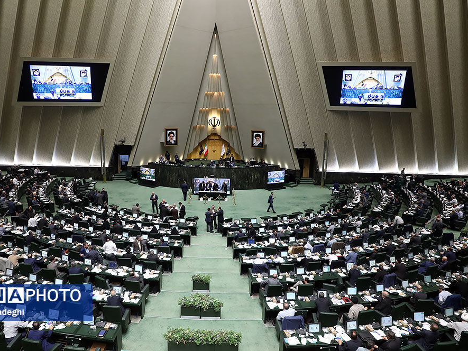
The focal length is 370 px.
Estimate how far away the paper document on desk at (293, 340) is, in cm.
834.4
